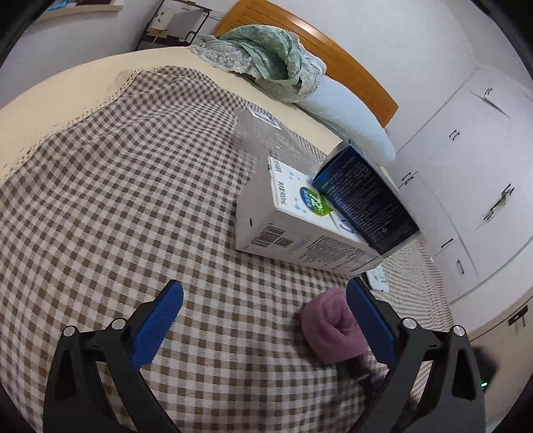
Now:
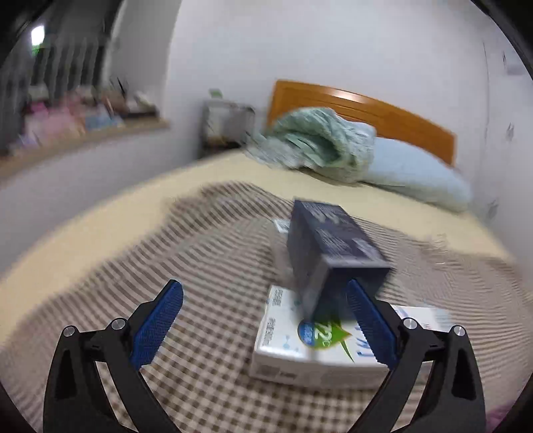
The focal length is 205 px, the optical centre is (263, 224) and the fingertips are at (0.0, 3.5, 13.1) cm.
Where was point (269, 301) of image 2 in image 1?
[271, 167]
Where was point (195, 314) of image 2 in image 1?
[168, 185]
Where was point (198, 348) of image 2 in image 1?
[178, 222]
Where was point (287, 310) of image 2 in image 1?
[289, 178]
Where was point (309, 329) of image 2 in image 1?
[307, 196]
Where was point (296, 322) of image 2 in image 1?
[297, 189]
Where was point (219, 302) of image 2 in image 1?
[190, 174]
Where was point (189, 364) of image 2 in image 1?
[173, 241]
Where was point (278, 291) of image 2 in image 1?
[274, 161]
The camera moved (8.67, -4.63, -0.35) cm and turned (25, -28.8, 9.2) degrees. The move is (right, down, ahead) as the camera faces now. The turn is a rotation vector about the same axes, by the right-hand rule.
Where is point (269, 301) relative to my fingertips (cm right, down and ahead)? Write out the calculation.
Same point in image 1: (271, 167)
Lens distortion: small
Without the rotation = (271, 167) rotated by (-25, 28.8, -9.2) degrees = (382, 248)
Shift in x = 382 - 269 = 113 px
Pixels from centre = 382 - 263 = 119 px
Depth = (focal length × move right - pixels from centre × move ahead) / shift = (205 × 8.67 - 119 × (-0.35)) / 113 = (1777.35 - (-41.65)) / 113 = 1819 / 113 = 16.1 cm
Right of the camera ≈ 0.5 cm
Down from the camera ≈ 6.4 cm
Offset = (right, down, depth) - fingertips = (0.5, 6.4, 16.1) - (0.0, 3.5, 13.1) = (0.5, 2.9, 3.0) cm
Between the fingers? no
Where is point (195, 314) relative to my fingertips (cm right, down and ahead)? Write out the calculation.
Same point in image 1: (168, 185)
Lens distortion: noticeable, but triangulation still works here
Without the rotation = (168, 185) rotated by (-25, 28.8, -9.2) degrees = (280, 284)
Shift in x = 280 - 195 = 85 px
Pixels from centre = 280 - 263 = 17 px
Depth = (focal length × move right - pixels from centre × move ahead) / shift = (205 × 8.67 - 17 × (-0.35)) / 85 = (1777.35 - (-5.95)) / 85 = 1783.3 / 85 = 21.0 cm
Right of the camera ≈ -7.8 cm
Down from the camera ≈ 10.5 cm
Offset = (right, down, depth) - fingertips = (-7.8, 10.5, 21.0) - (0.0, 3.5, 13.1) = (-7.8, 7.0, 7.9) cm
Between the fingers? no
